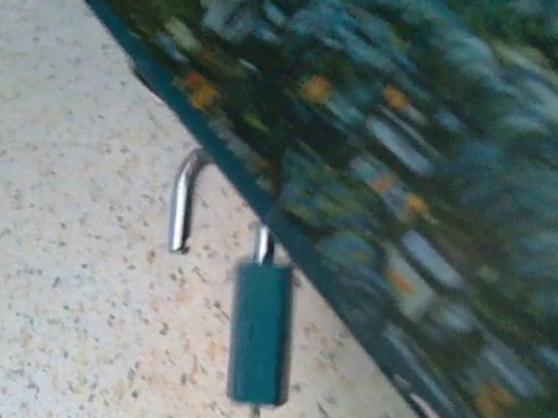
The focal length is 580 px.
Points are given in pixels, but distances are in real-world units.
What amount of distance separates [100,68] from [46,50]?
4.8cm

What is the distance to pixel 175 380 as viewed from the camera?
0.157 metres

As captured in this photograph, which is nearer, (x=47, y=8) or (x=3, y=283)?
(x=3, y=283)

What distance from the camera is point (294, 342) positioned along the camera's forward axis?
14.2 centimetres

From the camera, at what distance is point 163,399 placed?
0.157 meters

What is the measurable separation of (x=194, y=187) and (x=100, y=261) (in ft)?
0.145

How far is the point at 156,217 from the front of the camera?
184mm

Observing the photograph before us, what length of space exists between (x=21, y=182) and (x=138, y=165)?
0.071 m

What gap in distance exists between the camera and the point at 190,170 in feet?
0.599

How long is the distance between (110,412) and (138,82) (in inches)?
4.63

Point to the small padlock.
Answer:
(259, 333)

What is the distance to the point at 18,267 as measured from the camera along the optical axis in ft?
0.713

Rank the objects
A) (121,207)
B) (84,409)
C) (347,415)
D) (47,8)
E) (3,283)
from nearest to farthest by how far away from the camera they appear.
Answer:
(347,415) < (84,409) < (121,207) < (3,283) < (47,8)

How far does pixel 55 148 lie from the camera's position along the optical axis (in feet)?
0.754

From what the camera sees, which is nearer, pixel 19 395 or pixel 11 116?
pixel 19 395

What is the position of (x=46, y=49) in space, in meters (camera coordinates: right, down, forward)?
(-0.106, -0.072, 0.261)

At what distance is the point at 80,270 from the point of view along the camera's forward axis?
0.196m

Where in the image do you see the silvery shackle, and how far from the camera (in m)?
(184,198), 0.180 m

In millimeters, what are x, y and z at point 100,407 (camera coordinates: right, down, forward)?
(-55, 61, 169)

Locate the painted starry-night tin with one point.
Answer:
(451,160)
